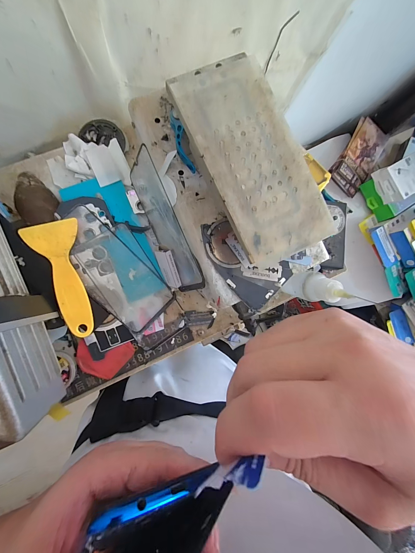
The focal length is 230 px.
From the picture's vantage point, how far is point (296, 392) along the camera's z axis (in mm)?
86

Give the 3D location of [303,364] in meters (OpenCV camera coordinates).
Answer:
(0.042, 0.038, 0.101)

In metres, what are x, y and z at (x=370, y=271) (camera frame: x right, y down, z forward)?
(0.548, -0.018, 0.785)

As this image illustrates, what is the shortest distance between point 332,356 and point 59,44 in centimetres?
38.8

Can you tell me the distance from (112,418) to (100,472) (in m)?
0.169

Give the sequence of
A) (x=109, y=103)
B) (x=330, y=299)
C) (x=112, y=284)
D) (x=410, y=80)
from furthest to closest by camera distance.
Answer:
1. (x=410, y=80)
2. (x=109, y=103)
3. (x=112, y=284)
4. (x=330, y=299)

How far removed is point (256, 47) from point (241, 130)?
279 millimetres

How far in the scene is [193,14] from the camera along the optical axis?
0.278 meters

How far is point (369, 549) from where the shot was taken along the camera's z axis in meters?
0.185

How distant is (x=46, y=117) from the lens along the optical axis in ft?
1.053

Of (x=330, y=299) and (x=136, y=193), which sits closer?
(x=330, y=299)

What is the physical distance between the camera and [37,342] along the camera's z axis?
22.1cm

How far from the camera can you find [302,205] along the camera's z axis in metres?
0.200

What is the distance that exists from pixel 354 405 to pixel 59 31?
0.395m

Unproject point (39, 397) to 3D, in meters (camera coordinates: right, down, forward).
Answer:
(-0.143, 0.104, 0.200)

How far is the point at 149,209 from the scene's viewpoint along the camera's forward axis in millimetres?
295

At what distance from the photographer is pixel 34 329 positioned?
8.79 inches

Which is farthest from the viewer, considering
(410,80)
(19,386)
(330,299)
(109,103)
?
(410,80)

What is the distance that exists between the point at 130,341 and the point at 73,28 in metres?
0.346

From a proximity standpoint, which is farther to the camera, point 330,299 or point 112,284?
point 112,284

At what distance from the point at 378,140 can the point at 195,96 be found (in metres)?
0.844

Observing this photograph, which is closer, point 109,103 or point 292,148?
point 292,148

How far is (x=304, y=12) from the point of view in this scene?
33.5 centimetres
